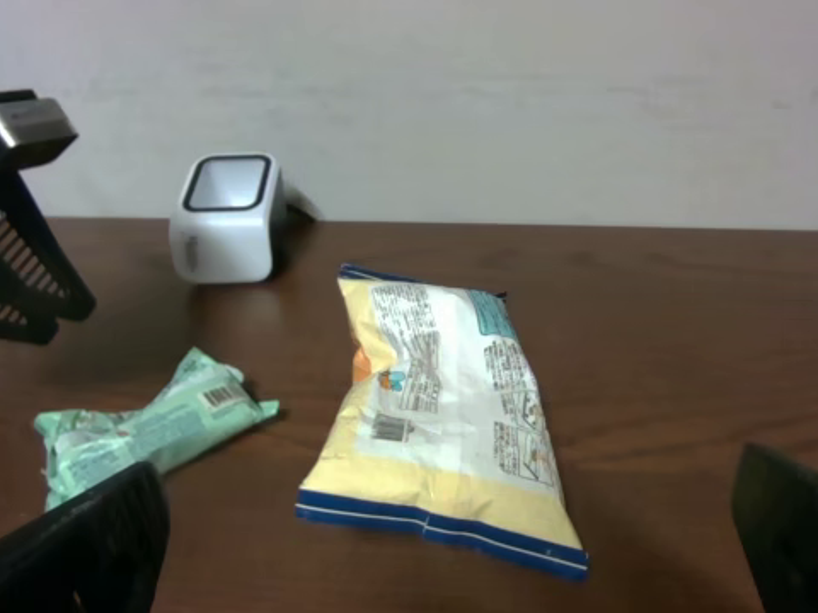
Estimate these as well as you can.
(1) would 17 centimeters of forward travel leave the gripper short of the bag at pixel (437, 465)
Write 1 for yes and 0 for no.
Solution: 0
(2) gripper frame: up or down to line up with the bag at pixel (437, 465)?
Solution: down
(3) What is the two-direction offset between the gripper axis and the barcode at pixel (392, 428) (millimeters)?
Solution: 23 millimeters left, then 93 millimeters down
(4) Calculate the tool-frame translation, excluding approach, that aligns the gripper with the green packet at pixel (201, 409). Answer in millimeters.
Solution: 137 millimeters left, then 116 millimeters down
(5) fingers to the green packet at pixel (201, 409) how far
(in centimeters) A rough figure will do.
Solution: 26 centimeters
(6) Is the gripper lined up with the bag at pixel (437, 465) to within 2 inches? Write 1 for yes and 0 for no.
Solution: 0
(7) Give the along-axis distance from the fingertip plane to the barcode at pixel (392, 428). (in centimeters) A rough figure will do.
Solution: 15 centimeters
